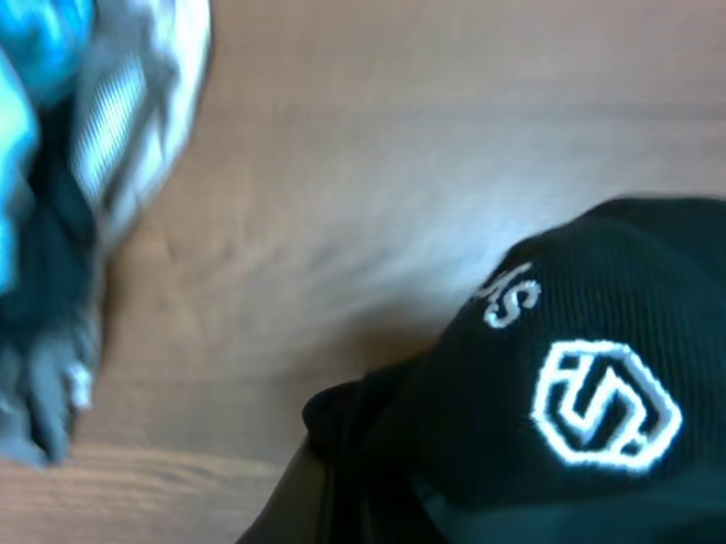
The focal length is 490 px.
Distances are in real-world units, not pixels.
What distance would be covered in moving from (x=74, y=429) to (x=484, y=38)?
341 millimetres

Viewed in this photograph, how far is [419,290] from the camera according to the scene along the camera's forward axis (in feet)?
0.938

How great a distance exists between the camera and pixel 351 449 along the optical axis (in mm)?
79

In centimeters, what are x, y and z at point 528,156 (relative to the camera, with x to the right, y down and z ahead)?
(9.8, -6.9, 29.4)

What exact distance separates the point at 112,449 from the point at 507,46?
1.109 feet

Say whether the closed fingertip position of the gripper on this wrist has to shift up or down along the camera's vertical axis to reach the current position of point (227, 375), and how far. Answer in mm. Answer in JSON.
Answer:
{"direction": "down", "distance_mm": 26}

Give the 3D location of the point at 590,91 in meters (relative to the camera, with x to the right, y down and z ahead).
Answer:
(0.137, -0.109, 0.297)

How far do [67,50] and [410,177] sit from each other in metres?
0.184

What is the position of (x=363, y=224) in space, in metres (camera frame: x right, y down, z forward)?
(0.000, -0.028, 0.292)

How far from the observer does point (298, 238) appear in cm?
29.2

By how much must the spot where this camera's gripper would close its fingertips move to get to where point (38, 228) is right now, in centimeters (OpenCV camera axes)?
(-13.6, -5.3, 11.2)

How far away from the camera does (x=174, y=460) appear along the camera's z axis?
0.913 ft

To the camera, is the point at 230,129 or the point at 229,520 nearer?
the point at 229,520

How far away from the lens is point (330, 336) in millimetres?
284

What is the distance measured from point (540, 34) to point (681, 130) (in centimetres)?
10.1

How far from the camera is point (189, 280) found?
0.956ft

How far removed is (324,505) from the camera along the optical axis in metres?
0.064

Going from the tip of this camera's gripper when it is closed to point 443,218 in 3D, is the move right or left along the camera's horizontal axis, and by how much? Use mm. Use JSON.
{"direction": "right", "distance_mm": 51}

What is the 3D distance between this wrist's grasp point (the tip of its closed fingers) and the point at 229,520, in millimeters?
220

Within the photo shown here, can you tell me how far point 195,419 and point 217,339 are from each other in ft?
0.156

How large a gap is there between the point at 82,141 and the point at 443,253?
0.651ft

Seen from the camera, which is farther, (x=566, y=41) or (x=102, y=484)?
(x=566, y=41)

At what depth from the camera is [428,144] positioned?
0.297m

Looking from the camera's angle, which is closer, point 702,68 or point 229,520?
point 229,520

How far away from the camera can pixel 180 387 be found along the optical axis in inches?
11.16
